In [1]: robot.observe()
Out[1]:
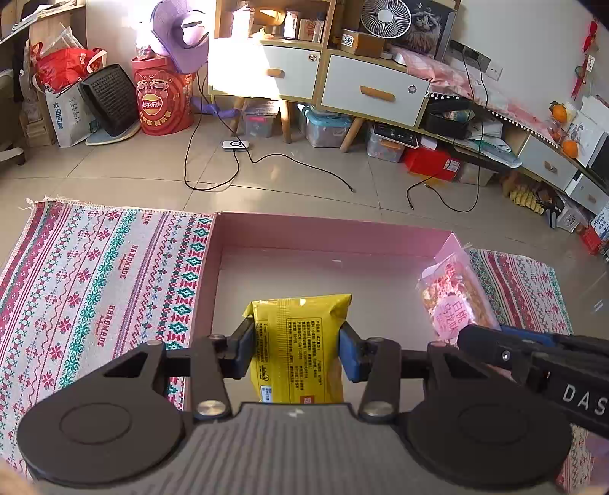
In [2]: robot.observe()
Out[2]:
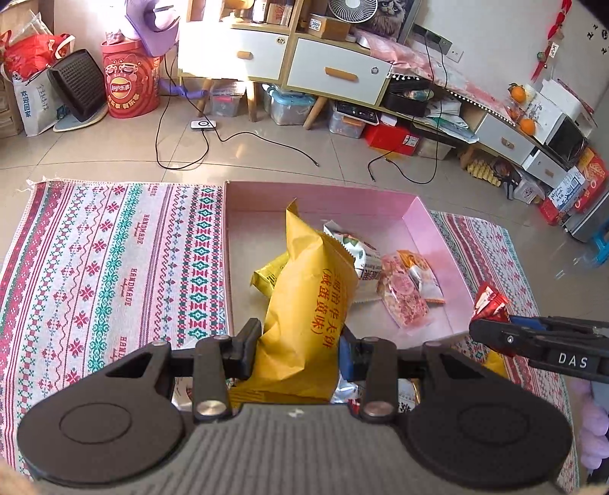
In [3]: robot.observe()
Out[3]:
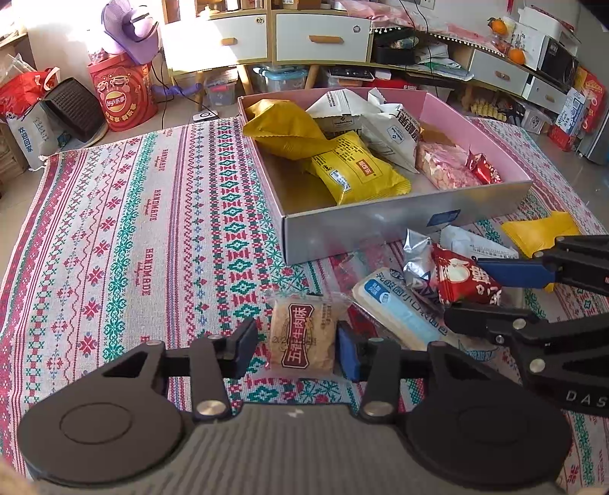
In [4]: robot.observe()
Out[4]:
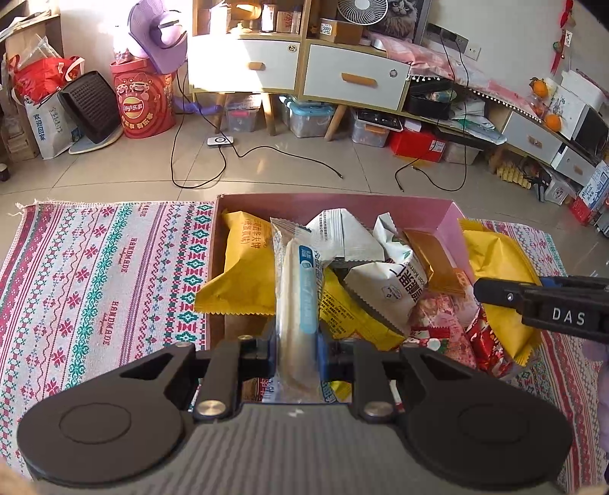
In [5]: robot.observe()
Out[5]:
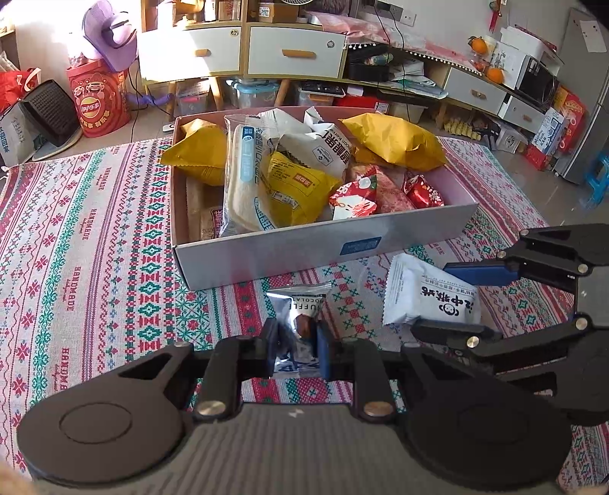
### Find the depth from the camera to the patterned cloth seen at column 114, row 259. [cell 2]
24.3 cm

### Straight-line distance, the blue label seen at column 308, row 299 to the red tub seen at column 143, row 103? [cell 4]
113.5 cm

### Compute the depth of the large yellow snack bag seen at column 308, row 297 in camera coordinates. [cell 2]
12.9 cm

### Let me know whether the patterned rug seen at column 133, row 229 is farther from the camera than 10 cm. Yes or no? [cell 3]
yes

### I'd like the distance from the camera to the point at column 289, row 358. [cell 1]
14.0 cm

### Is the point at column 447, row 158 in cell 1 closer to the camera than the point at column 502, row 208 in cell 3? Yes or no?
no

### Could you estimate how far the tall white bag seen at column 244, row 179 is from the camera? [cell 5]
17.8 cm

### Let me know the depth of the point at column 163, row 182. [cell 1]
82.9 cm

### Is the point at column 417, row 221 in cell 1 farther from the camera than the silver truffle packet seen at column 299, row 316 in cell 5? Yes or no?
yes

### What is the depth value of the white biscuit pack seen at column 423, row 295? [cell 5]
16.7 cm

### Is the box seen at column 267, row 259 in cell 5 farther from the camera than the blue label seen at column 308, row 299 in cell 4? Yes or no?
yes

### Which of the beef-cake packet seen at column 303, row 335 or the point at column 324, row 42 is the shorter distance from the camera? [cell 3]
the beef-cake packet seen at column 303, row 335

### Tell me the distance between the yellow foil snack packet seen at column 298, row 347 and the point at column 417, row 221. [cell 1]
85.6 cm

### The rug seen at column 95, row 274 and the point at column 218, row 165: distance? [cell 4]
74.9 cm

